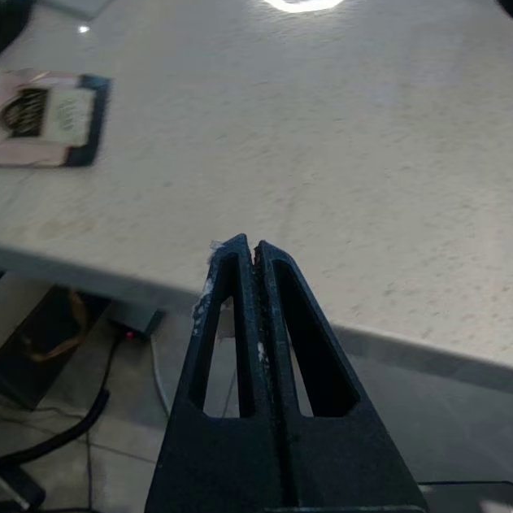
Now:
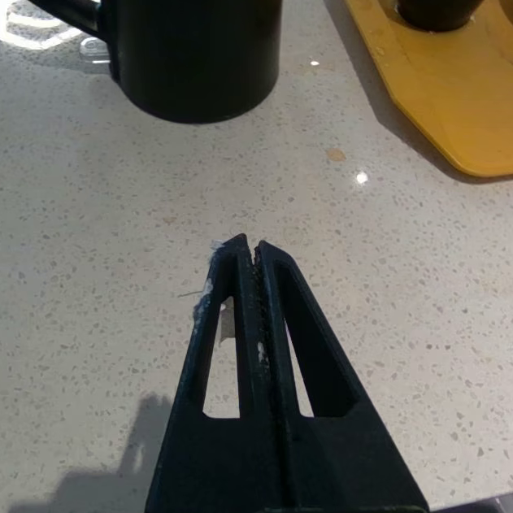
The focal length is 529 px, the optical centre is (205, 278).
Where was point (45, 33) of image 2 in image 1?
out of view
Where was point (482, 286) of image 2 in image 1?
out of view
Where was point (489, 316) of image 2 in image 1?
out of view
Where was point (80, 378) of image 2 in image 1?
[412, 196]
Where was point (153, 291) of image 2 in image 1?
[491, 156]
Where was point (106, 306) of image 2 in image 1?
[446, 153]
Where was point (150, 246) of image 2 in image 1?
[495, 122]
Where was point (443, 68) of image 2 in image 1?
out of view
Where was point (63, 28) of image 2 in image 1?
out of view
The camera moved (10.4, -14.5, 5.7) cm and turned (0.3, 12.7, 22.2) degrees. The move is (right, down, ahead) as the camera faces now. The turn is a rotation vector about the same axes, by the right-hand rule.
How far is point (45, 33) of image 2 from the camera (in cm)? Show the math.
In image 1: out of view, so can't triangulate
Estimated depth ≈ 46.6 cm
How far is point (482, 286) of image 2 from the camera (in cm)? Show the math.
In image 1: out of view, so can't triangulate
Estimated depth ≈ 34.4 cm
